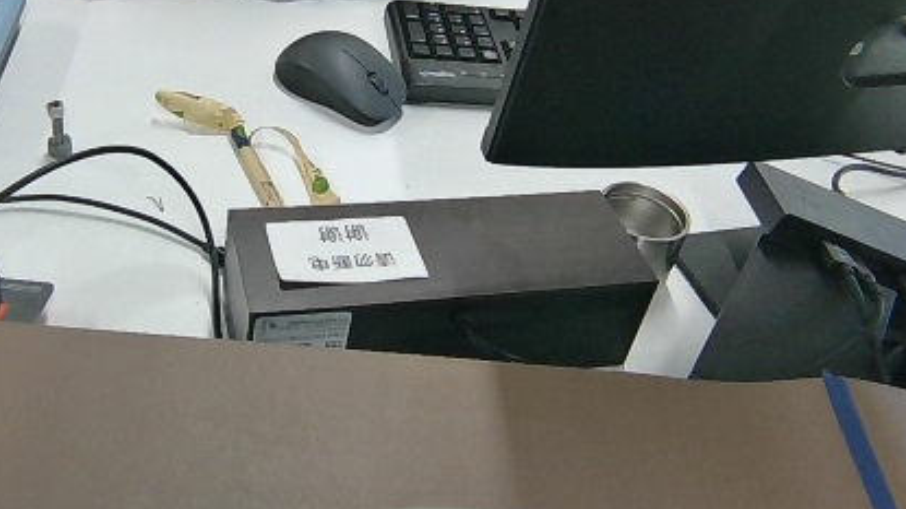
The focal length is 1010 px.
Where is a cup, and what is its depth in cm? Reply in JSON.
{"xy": [653, 217], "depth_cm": 63.5}
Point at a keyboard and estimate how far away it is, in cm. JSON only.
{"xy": [450, 49], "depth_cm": 81.8}
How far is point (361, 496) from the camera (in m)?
0.379
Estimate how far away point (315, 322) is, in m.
0.510
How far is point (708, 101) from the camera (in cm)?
49.7
